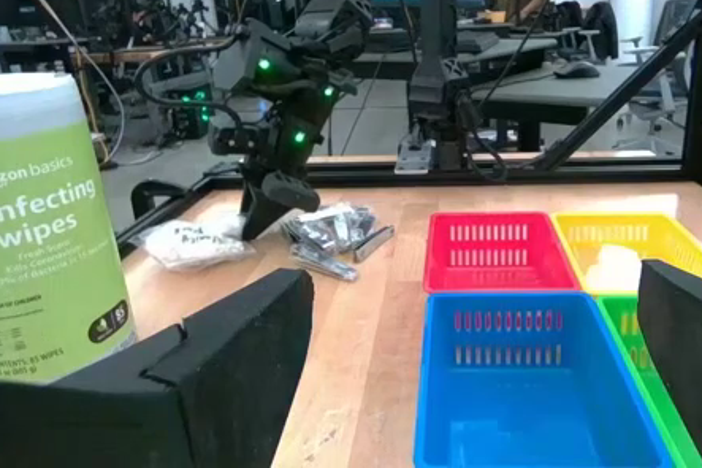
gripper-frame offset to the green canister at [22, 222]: Left: 27 cm, down: 8 cm, forward: 20 cm.
